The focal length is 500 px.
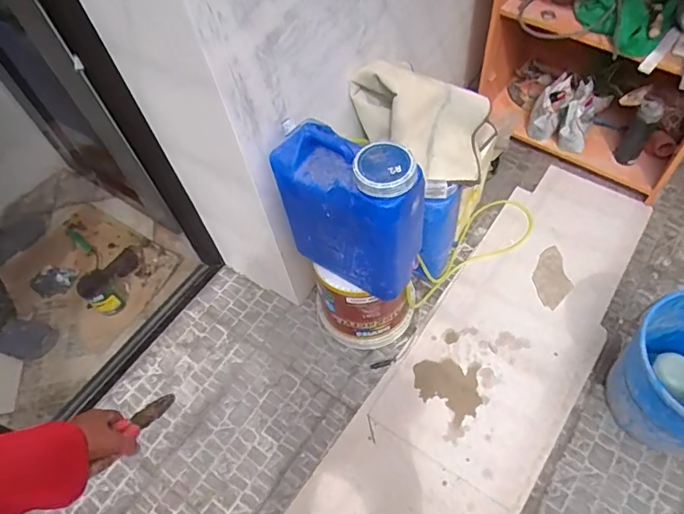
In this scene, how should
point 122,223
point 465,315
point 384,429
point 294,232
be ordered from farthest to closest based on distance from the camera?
1. point 122,223
2. point 465,315
3. point 384,429
4. point 294,232

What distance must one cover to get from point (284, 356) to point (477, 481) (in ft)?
2.19

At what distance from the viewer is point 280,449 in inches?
56.95

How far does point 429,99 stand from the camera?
124.9 cm

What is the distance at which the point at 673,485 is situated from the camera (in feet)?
4.23

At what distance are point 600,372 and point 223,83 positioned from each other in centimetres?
131.1

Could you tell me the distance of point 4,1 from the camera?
107.2 centimetres

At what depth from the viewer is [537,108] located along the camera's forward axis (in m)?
1.82

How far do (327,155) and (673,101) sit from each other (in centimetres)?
127.8

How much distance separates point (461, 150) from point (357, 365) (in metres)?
0.72

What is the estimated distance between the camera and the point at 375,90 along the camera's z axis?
4.246ft

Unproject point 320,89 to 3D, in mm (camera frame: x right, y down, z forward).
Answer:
(-50, -397, 1199)

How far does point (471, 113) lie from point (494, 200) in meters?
0.69

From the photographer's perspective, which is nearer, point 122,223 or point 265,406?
point 265,406

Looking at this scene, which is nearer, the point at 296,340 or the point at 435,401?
the point at 435,401

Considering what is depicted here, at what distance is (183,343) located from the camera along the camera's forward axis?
167.2 cm

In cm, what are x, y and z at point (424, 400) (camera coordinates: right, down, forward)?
(24.2, 42.1, 146.6)

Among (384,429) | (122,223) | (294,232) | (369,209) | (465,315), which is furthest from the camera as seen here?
(122,223)

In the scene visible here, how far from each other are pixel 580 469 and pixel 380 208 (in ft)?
3.12

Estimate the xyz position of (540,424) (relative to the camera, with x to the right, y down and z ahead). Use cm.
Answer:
(56.2, 47.4, 140.0)

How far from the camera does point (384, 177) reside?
3.133ft

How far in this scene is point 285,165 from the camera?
106.7cm

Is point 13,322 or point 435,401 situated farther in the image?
point 13,322
